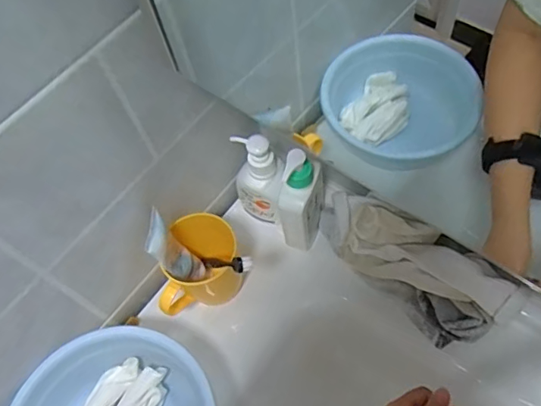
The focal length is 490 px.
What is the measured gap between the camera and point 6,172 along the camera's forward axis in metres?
0.378

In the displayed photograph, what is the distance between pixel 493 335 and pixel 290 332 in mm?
234

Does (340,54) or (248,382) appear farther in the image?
(340,54)

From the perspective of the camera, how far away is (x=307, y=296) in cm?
61.9

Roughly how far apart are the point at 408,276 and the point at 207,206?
10.75 inches

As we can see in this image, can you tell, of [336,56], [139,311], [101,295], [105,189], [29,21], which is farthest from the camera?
[336,56]

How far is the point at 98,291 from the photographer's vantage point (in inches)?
21.78

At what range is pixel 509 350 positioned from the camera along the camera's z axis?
1.762 ft

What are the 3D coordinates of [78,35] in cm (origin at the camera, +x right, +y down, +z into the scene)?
(-14.0, -12.2, 37.0)

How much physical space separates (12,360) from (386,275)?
394mm

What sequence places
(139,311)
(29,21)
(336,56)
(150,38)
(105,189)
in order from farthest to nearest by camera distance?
1. (336,56)
2. (139,311)
3. (105,189)
4. (150,38)
5. (29,21)

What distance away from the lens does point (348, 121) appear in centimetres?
68.6

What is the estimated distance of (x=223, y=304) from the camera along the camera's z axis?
0.611 meters

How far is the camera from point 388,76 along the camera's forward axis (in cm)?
70.7

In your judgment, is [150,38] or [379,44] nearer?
[150,38]

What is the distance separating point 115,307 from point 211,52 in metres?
0.312

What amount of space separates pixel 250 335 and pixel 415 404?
22.2 centimetres

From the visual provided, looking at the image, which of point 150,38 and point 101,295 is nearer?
point 150,38

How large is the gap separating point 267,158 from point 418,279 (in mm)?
218

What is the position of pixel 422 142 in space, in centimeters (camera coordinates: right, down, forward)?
(22.1, -8.8, 70.3)

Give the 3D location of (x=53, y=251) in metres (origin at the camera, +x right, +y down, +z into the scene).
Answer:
(-0.196, 0.044, 0.462)

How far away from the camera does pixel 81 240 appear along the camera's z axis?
485 millimetres

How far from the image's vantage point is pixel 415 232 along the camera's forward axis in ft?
1.771
